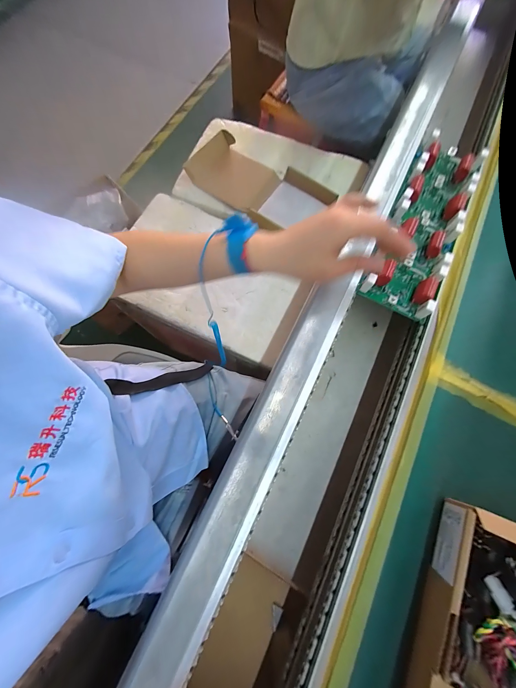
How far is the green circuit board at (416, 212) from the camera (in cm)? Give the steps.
Opposite edges: (485, 149), (414, 320)
True size ≈ 25.4 cm
Size in pixels = sqrt((485 - 414)^2 + (320 - 149)^2) = 185 px
Focal length ≈ 260 px
Depth = focal length * true size / size in pixels = 260 * 25.4 / 185 = 35.7 cm
